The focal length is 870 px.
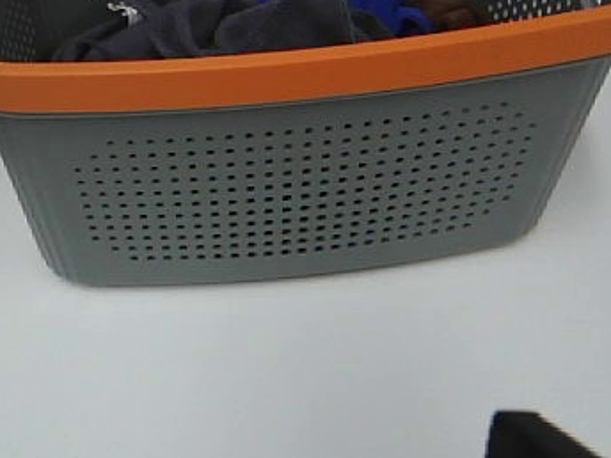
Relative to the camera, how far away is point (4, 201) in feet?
1.977

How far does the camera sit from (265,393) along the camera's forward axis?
1.688ft

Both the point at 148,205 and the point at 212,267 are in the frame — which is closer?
the point at 148,205

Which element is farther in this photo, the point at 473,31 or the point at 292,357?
the point at 292,357

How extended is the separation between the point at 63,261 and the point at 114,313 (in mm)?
46

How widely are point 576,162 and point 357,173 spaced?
0.222 meters

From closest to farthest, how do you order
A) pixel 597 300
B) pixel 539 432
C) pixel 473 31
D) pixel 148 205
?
pixel 539 432
pixel 473 31
pixel 148 205
pixel 597 300

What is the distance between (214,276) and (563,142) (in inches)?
8.57

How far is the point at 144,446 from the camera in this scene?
1.607ft

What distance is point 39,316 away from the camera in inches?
21.37

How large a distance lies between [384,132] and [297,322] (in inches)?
5.67

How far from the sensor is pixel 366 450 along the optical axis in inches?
19.47

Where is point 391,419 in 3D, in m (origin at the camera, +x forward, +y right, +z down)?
(0.507, 0.049, 0.109)

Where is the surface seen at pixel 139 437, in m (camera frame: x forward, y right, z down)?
(0.494, -0.095, 0.120)

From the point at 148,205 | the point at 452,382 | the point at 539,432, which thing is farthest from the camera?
the point at 452,382

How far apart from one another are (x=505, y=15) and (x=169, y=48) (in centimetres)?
24.6

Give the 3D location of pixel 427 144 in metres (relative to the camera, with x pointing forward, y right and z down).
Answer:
(0.478, 0.064, -0.045)

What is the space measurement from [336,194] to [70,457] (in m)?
0.212

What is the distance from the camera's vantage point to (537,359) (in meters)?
0.536

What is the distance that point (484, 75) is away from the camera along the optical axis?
433mm

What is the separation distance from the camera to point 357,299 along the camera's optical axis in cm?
55.9

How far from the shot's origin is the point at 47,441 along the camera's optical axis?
0.490 m
